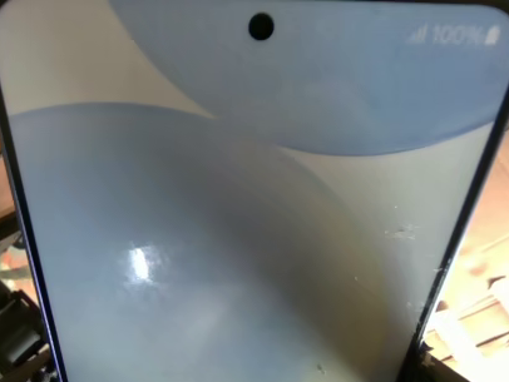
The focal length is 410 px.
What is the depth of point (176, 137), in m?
0.063
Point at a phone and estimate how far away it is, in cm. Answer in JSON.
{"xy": [248, 139], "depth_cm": 6.3}
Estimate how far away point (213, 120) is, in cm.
6.2
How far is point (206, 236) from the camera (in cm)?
7.1
